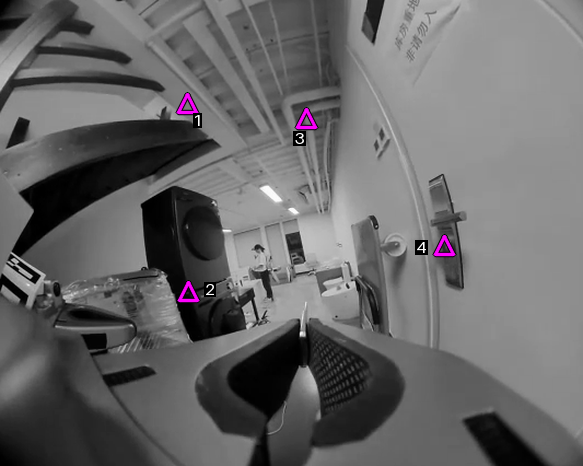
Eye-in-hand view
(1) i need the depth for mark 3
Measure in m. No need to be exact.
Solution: 1.4 m
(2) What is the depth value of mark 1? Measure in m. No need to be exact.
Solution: 1.1 m
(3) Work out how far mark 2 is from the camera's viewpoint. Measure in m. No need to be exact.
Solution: 1.1 m
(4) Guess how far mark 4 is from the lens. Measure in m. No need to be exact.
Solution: 0.4 m
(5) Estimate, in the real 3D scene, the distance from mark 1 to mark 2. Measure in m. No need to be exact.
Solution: 1.5 m
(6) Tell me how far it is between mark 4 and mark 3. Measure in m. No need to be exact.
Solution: 1.6 m
